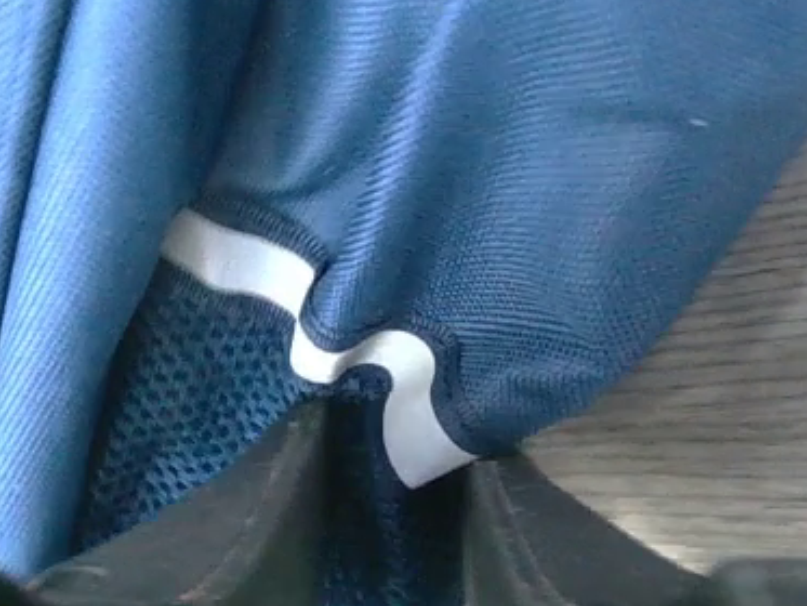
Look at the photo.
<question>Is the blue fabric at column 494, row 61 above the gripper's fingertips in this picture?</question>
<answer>yes</answer>
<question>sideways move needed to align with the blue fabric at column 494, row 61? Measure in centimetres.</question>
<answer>1.4 cm to the right</answer>
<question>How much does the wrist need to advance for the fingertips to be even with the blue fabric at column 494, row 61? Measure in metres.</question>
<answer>0.012 m</answer>
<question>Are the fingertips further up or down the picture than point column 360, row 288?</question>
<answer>down</answer>
